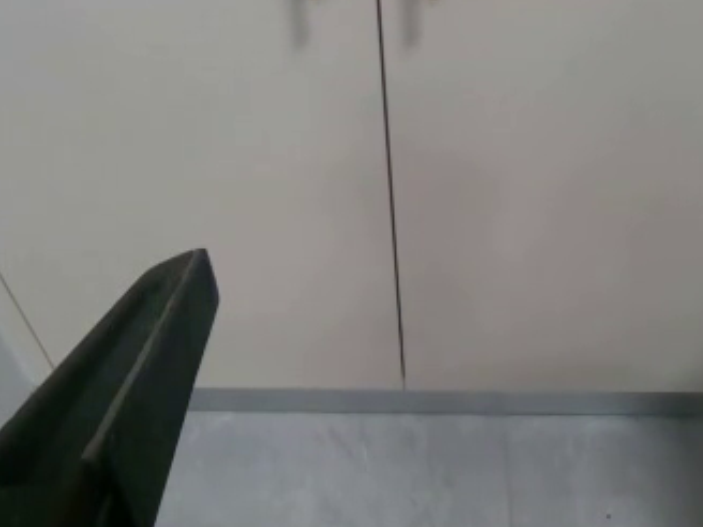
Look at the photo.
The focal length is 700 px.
Question: Is it the cabinet doors near x=371, y=103 or the surface at x=513, y=305 that's closer to the camera?
Answer: The cabinet doors near x=371, y=103.

Question: Is it the surface at x=412, y=431 or the surface at x=631, y=157 that's closer to the camera?
Answer: The surface at x=631, y=157.

Question: Is it the surface at x=549, y=153 or the surface at x=279, y=348 that's closer to the camera?
Answer: The surface at x=549, y=153.

Question: How far apart, point to point, are the cabinet doors near x=371, y=103 and the surface at x=412, y=431?
Answer: 47.0 cm.

